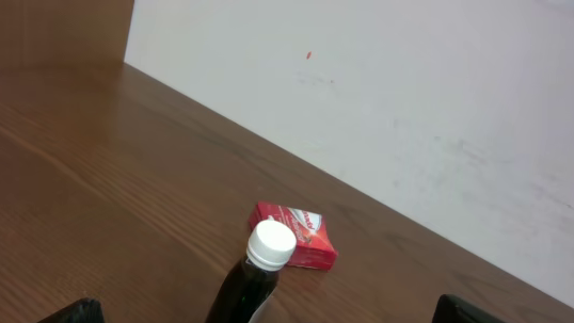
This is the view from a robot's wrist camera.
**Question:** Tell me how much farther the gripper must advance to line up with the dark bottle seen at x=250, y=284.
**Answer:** ~10.8 cm

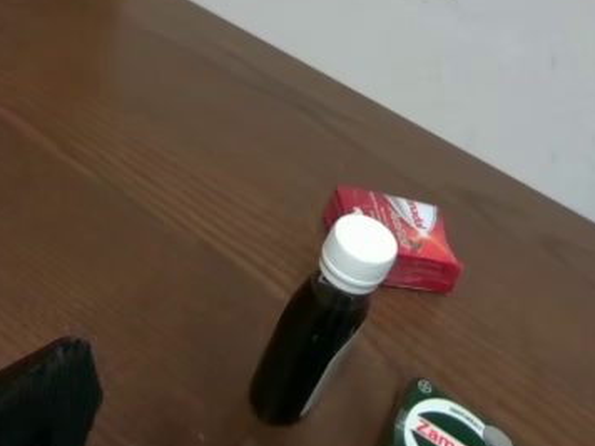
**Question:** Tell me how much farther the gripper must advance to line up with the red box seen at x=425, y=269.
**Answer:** ~23.8 cm

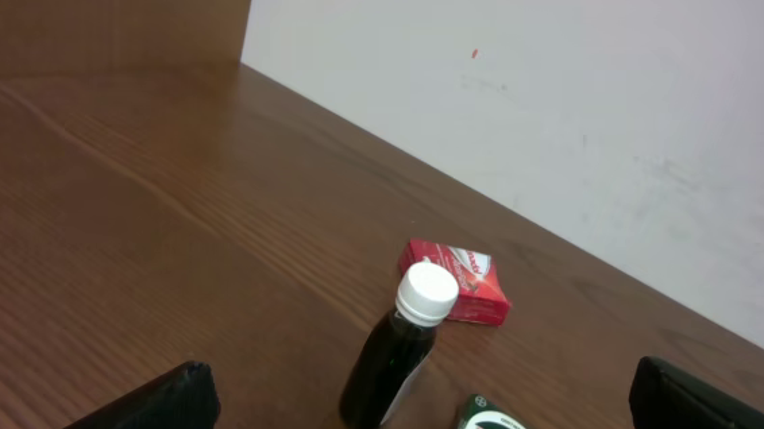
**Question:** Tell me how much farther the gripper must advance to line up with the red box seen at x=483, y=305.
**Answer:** ~23.8 cm

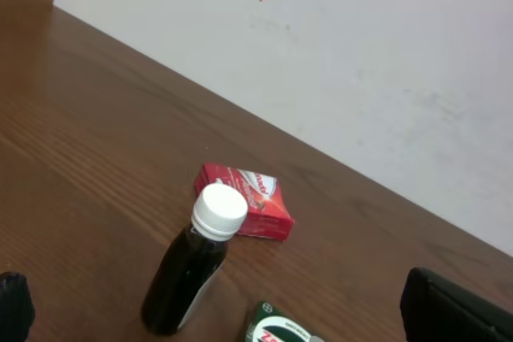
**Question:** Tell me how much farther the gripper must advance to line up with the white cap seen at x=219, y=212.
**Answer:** ~11.0 cm

